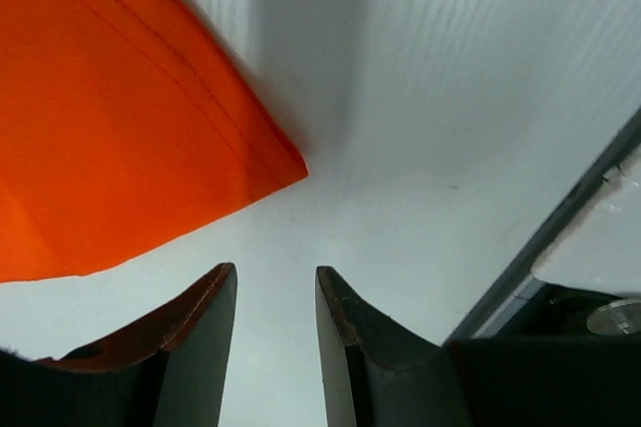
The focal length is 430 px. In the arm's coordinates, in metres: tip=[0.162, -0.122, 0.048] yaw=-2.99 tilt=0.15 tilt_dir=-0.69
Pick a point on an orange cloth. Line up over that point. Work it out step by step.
Orange cloth: at (108, 133)
Spot straight below the gripper: (287, 200)
Error right in the image: about -0.066 m
Error up in the image: about 0.032 m
Image right, in the arm's axes = (cos(yaw), sin(yaw)) = (cos(-2.99), sin(-2.99)) = (-0.989, -0.151)
Image up, in the arm's axes = (-sin(yaw), cos(yaw)) = (0.151, -0.989)
Move = error right * image right + error up * image up = -0.066 * (-0.989, -0.151) + 0.032 * (0.151, -0.989) = (0.070, -0.022) m
Goal = tip + move = (0.162, -0.122) + (0.070, -0.022) = (0.232, -0.144) m
Distance to move = sqrt(0.070^2 + (-0.022)^2) = 0.073 m
Already lined up (within 0.02 m)? 0.073 >= 0.02, so no
